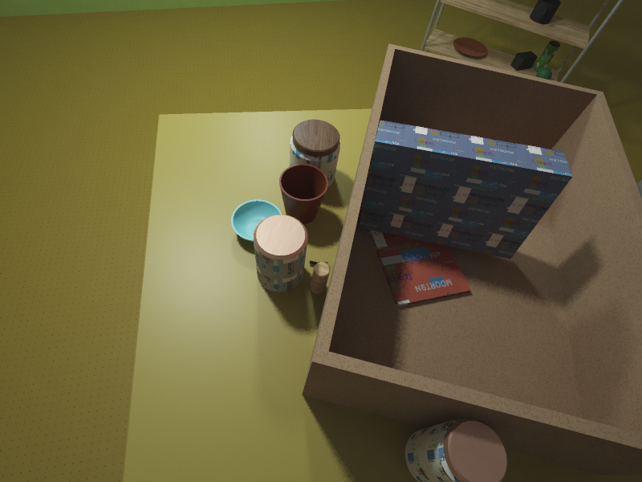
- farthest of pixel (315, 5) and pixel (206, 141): Pixel (315, 5).
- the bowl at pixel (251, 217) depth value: 62.4 centimetres.
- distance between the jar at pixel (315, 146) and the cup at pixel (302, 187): 7.8 centimetres.
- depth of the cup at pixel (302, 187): 63.6 centimetres.
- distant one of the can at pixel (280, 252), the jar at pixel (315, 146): The jar.
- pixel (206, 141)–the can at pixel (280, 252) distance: 37.4 centimetres.
